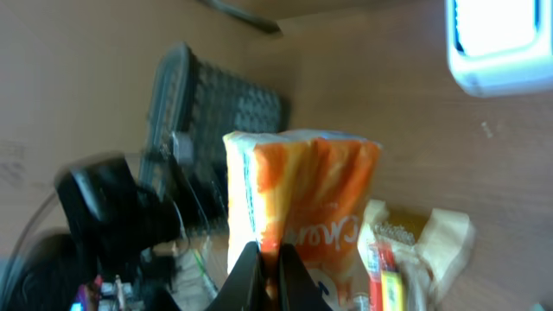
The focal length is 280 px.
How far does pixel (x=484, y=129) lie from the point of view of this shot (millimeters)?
341 mm

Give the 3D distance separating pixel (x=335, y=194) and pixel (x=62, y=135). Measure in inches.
36.3 in

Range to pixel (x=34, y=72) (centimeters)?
72.7 cm

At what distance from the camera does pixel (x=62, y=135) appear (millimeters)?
779 mm

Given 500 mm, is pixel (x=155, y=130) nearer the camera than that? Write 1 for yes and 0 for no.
0

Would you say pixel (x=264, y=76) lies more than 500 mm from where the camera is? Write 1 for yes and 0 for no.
1

